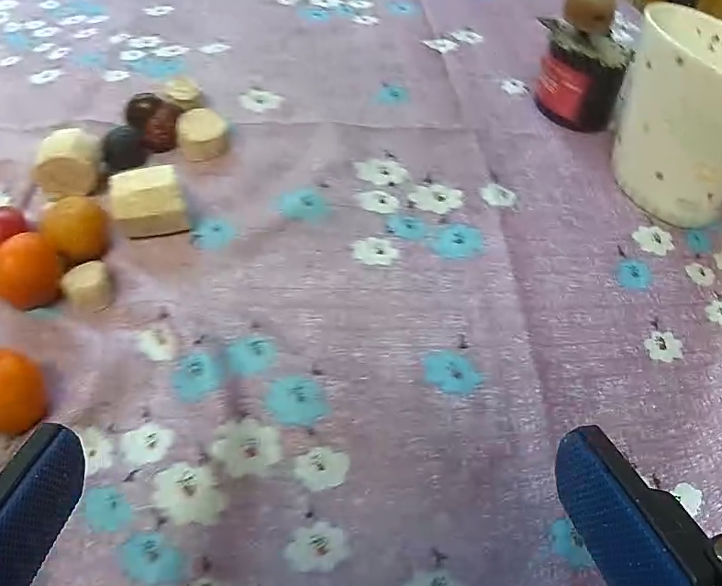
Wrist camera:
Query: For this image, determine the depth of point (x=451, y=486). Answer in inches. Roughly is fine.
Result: 8 inches.
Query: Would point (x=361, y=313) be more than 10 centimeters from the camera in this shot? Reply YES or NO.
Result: YES.
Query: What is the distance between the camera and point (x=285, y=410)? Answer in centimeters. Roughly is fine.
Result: 21 centimeters.
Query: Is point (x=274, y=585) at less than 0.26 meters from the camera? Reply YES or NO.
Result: YES.
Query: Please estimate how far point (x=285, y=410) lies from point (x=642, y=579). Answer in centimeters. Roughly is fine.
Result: 15 centimeters.
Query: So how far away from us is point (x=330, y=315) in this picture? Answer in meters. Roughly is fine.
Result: 0.24 meters.
